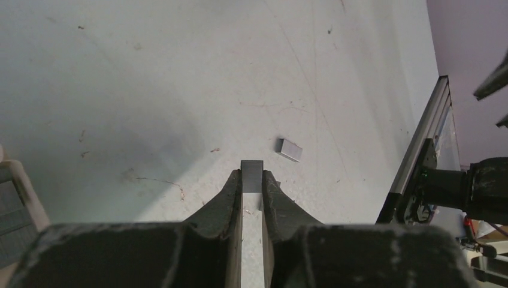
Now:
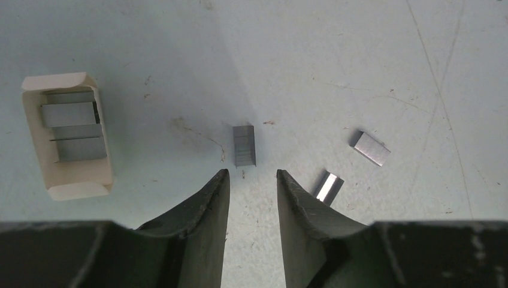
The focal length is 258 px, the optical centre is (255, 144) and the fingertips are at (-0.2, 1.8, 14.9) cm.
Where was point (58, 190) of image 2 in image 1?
out of view
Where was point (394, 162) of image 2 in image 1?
[304, 156]
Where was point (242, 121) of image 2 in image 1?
[193, 155]
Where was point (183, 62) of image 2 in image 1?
[121, 107]
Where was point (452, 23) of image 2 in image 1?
[311, 49]
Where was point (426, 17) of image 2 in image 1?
[298, 46]
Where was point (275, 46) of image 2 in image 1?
[206, 79]
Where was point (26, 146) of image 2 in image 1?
out of view
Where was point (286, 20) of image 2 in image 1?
[210, 55]
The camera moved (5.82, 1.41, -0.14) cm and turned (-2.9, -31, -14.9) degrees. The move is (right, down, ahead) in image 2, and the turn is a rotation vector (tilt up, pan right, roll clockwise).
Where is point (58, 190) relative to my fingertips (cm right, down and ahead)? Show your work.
Match in image 1: out of view, so can't triangulate
Estimated depth ≈ 13.5 cm
Right of the camera = (x - centre x) · depth / focal length = (58 - 255) · 13.5 / 258 = -10.3 cm
Down from the camera = (y - centre y) · depth / focal length = (190 - 144) · 13.5 / 258 = 2.4 cm
Offset = (right, down, depth) - fingertips = (-10.3, 2.4, 13.5) - (-0.2, 1.8, 14.9) = (-10.1, 0.6, -1.4) cm
Between the fingers? no
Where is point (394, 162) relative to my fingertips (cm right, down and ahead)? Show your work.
Match in image 1: (304, 156)
Lens distortion: small
Without the rotation = (304, 156) rotated by (2.9, 31, 14.9) degrees = (478, 183)
Parallax in x = 478 - 394 = 84 px
Pixels from centre = 478 - 255 = 223 px
Depth = (focal length · move right - pixels from centre · move ahead) / parallax = (258 · 5.82 - 223 · (-0.14)) / 84 = (1501.56 - (-31.22)) / 84 = 1532.78 / 84 = 18.2 cm
Right of the camera = (x - centre x) · depth / focal length = (394 - 255) · 18.2 / 258 = 9.8 cm
Down from the camera = (y - centre y) · depth / focal length = (162 - 144) · 18.2 / 258 = 1.3 cm
Offset = (right, down, depth) - fingertips = (9.8, 1.3, 18.2) - (-0.2, 1.8, 14.9) = (10.0, -0.5, 3.3) cm
Between the fingers? no
